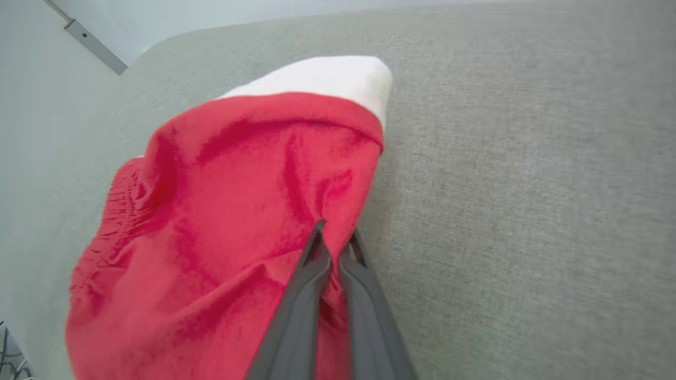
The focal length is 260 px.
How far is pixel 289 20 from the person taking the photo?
30.9 centimetres

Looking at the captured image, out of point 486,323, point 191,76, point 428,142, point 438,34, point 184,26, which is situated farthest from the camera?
point 184,26

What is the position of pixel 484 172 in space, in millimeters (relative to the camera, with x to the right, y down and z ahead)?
(79, -10, 136)

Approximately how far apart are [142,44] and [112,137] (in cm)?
87.4

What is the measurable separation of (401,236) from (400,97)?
0.10m

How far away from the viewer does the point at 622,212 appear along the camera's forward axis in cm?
10.9

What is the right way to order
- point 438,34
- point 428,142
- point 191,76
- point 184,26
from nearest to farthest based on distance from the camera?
1. point 428,142
2. point 438,34
3. point 191,76
4. point 184,26

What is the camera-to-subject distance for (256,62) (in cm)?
26.4

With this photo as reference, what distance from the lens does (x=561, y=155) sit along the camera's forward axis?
0.425 feet

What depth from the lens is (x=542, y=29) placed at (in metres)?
0.18

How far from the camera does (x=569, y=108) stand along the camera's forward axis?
14.1cm

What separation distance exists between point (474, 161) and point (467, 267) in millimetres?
58

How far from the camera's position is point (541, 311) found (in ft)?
0.34

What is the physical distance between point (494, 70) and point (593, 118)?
0.07 m

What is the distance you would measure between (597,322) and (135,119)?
0.41 metres

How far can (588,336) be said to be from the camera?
0.312ft

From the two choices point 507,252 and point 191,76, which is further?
point 191,76

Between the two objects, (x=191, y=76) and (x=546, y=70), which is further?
(x=191, y=76)

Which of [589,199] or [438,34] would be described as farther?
[438,34]

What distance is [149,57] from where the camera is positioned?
0.40 metres

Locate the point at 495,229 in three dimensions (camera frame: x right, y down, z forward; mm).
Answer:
(76, 18, 122)

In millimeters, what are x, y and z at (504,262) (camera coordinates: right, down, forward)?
(76, 32, 115)

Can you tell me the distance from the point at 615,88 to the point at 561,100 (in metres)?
0.03
